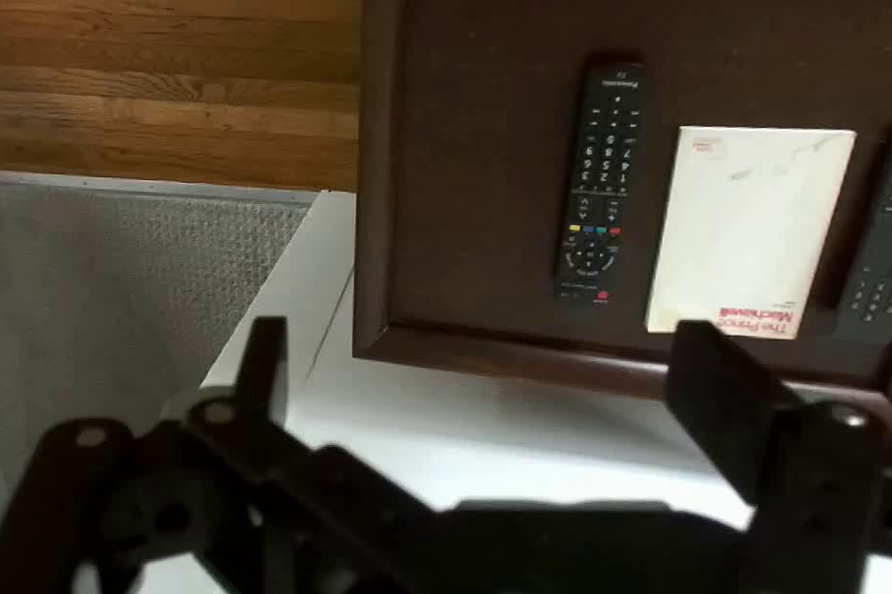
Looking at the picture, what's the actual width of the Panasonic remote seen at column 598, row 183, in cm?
around 4.8 centimeters
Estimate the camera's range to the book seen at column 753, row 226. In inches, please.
around 22.8 inches
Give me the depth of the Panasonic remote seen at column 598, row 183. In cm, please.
around 57.4 centimeters
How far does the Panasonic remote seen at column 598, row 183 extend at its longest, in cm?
around 20.8 centimeters
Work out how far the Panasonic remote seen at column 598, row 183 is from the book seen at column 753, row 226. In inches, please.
around 5.2 inches
